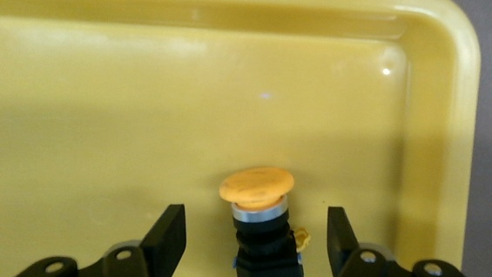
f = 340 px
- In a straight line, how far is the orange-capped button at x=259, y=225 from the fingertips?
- Close to 0.003 m.
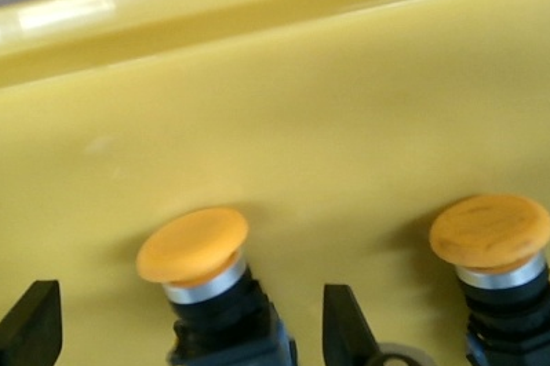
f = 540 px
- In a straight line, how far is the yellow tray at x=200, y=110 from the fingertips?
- Close to 0.066 m.
